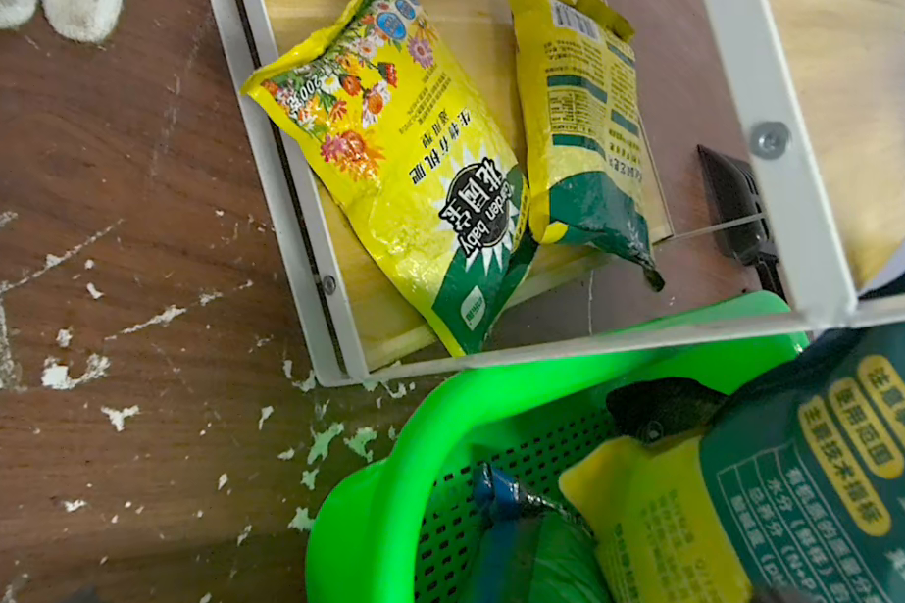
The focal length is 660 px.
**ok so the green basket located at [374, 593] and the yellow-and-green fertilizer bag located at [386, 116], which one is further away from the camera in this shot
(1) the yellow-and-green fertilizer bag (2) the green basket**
1

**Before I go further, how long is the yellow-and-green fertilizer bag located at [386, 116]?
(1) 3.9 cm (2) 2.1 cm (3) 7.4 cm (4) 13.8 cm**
4

